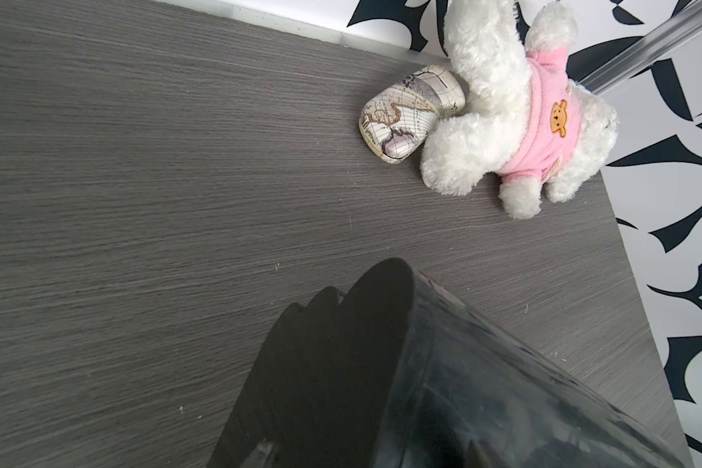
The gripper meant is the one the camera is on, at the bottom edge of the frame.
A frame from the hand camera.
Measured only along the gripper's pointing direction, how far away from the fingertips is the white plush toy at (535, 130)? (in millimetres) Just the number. 348
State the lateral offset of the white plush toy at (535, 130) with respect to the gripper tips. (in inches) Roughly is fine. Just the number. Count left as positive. -8
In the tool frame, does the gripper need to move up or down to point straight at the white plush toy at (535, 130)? up
